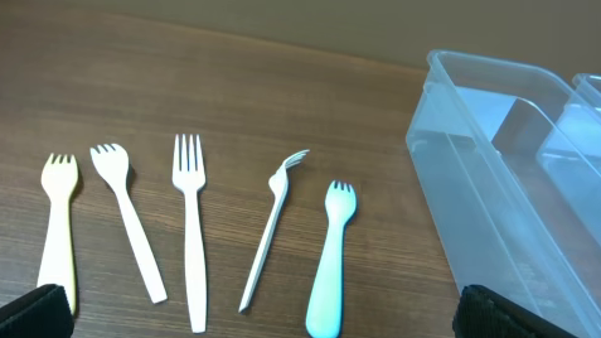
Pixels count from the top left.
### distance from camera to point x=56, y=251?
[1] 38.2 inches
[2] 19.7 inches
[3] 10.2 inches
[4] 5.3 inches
[3] 10.2 inches

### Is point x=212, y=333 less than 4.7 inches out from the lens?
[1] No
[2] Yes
[1] No

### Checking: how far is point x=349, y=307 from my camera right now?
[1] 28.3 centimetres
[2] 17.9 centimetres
[1] 28.3 centimetres

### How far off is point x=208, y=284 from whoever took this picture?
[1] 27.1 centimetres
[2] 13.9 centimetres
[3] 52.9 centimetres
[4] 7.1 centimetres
[1] 27.1 centimetres

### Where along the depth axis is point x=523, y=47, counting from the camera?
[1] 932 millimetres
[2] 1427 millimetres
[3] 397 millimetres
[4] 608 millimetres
[4] 608 millimetres

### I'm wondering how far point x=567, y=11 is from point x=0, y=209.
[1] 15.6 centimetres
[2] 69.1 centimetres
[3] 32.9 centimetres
[2] 69.1 centimetres

